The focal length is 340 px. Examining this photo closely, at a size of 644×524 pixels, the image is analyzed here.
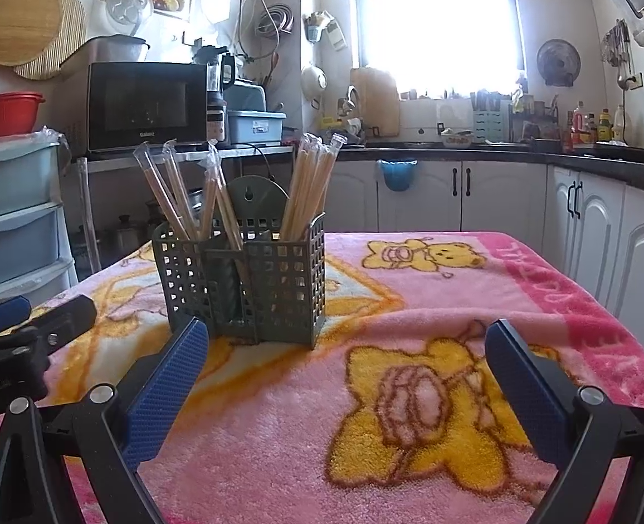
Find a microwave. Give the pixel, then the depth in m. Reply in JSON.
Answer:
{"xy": [146, 106], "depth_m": 0.836}

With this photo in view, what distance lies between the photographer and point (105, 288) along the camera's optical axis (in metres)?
0.49

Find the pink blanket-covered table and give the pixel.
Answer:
(461, 307)

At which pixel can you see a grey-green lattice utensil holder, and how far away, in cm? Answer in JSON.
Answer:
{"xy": [244, 281], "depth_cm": 32.5}

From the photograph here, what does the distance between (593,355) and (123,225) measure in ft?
4.46

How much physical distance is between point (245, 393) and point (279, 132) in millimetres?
1617

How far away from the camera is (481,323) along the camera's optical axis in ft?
1.06

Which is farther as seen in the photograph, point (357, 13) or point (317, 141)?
point (357, 13)

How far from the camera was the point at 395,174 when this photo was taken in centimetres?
149.3

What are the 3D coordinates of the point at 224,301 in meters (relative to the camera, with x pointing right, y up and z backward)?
(-0.102, -0.043, -0.346)

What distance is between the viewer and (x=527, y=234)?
1.39m

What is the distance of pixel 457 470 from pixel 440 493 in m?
0.02

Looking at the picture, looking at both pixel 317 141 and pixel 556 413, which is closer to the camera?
pixel 556 413

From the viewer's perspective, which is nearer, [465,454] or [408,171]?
[465,454]

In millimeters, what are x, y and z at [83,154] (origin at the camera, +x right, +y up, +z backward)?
(-689, 281, -765)

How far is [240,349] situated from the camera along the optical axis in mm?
331

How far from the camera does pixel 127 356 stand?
1.018ft

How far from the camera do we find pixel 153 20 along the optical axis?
1136 mm

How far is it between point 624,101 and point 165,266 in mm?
2087

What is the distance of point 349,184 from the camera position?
1.68 metres
